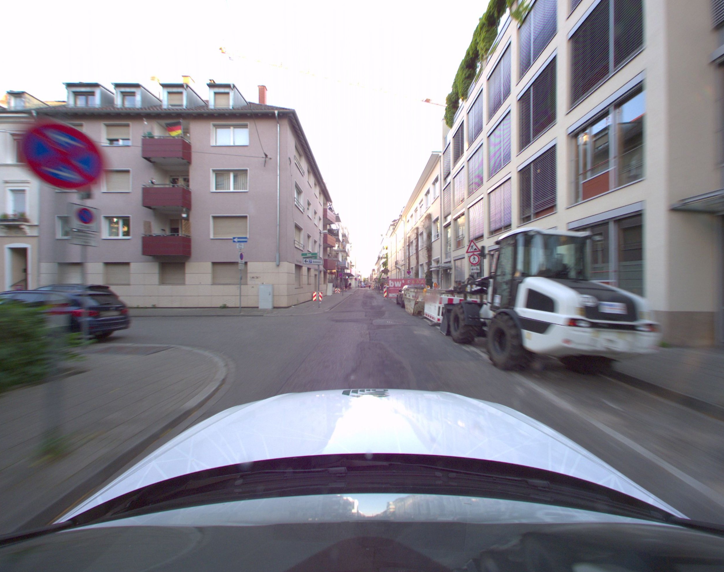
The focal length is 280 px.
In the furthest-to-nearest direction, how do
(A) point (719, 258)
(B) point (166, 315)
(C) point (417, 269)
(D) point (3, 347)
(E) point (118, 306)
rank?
(C) point (417, 269), (B) point (166, 315), (E) point (118, 306), (A) point (719, 258), (D) point (3, 347)

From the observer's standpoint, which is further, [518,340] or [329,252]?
[329,252]

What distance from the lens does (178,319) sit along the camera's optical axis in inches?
510

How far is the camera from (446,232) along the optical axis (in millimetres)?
24734

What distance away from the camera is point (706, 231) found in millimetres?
6429

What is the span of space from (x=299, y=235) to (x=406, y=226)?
30.0 meters

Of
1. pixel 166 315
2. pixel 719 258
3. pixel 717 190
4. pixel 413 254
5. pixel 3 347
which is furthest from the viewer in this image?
pixel 413 254

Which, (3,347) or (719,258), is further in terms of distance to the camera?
(719,258)

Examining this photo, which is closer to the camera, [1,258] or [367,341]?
[367,341]

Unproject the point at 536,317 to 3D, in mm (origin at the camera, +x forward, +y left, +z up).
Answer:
(4390, -2715, -473)

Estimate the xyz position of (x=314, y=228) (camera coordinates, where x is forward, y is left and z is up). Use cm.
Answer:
(2557, 430, 520)

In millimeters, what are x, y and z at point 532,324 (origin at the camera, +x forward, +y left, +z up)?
(4337, -2619, -573)

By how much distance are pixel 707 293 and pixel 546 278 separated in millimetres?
5323

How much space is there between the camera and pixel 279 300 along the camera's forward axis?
16871 mm

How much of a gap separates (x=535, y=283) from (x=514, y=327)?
30.8 inches

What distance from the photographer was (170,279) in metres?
17.2

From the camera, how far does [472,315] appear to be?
6686mm

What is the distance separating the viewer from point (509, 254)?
5410 mm

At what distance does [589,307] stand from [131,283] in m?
21.3

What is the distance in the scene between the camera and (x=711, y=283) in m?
6.47

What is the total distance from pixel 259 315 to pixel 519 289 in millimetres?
12377

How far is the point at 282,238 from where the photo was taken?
1681cm

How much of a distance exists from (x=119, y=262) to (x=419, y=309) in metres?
17.8
